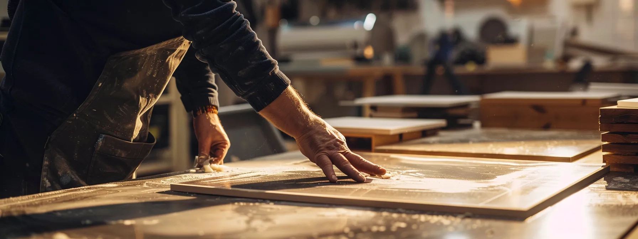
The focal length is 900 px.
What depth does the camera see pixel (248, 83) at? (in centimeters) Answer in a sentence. The camera is separated from pixel (248, 83) by 191.4 centimeters.
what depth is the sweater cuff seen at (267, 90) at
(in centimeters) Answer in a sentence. The sweater cuff seen at (267, 90) sits 191.8 centimeters from the camera.
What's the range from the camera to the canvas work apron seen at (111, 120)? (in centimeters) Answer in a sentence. The canvas work apron seen at (111, 120) sits 212.3 centimeters from the camera.
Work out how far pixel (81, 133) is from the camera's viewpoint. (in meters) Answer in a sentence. The z-distance from the camera to pixel (81, 133) is 2.091 meters.
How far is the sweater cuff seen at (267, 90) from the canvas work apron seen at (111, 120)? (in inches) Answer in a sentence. The distance separating the sweater cuff seen at (267, 90) and the canvas work apron seen at (111, 120) is roughly 17.2 inches.
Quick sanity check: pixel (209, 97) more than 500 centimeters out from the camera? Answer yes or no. no
